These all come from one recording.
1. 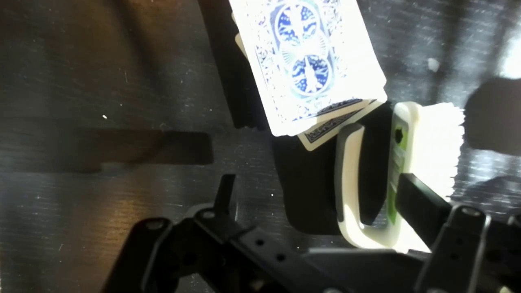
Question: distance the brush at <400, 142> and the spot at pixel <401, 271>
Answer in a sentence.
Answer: The distance of the brush at <400, 142> from the spot at pixel <401, 271> is about 12.6 cm.

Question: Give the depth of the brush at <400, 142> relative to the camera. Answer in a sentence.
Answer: Relative to the camera, the brush at <400, 142> sits at a depth of 19.6 cm.

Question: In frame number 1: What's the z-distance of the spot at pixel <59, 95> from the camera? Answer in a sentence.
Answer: From the lens, the spot at pixel <59, 95> is about 17.9 cm away.

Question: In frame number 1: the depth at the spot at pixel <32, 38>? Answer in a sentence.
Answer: The estimated depth of the spot at pixel <32, 38> from the camera is 16.9 cm.

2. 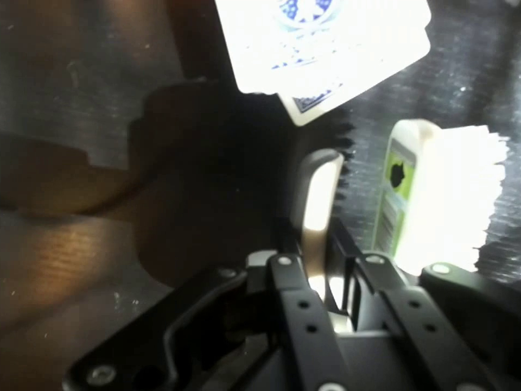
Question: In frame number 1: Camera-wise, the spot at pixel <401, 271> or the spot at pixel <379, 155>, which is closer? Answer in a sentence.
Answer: Of the two, the spot at pixel <401, 271> and the spot at pixel <379, 155>, the one nearest the camera is the spot at pixel <401, 271>.

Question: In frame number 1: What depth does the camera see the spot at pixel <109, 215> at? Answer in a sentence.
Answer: The estimated depth of the spot at pixel <109, 215> from the camera is 20.4 cm.

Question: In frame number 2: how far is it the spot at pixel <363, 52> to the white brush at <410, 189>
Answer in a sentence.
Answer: From the spot at pixel <363, 52> to the white brush at <410, 189> it is 6.2 cm.

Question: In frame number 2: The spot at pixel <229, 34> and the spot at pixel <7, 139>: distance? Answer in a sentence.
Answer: The estimated distance from the spot at pixel <7, 139> to the spot at pixel <229, 34> is 11.0 cm.

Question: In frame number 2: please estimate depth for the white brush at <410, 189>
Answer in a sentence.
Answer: The depth at the white brush at <410, 189> is 15.5 cm.

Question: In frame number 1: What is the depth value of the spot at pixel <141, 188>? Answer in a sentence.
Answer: The distance from the camera to the spot at pixel <141, 188> comes out to 20.2 cm.

